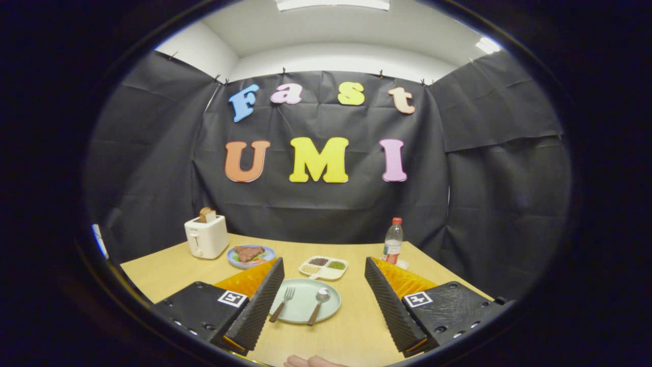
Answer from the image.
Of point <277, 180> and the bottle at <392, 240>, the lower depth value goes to the bottle at <392, 240>.
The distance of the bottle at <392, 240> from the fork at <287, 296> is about 15.2 inches.
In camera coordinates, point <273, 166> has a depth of 37.8 inches.
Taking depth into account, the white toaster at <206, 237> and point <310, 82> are 50.7 inches apart.
